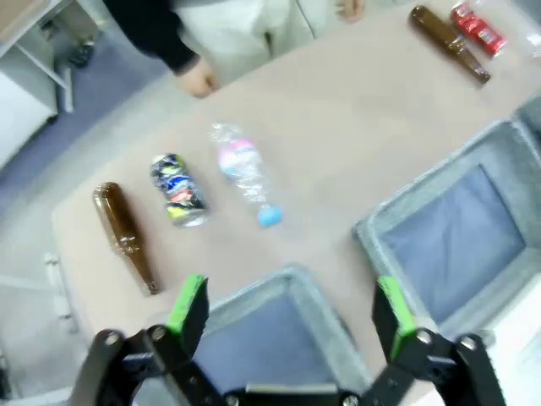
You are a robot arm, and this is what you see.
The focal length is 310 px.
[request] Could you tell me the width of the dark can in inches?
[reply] 2.0
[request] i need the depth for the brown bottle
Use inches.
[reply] 17.1
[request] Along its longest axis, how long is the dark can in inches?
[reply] 4.7
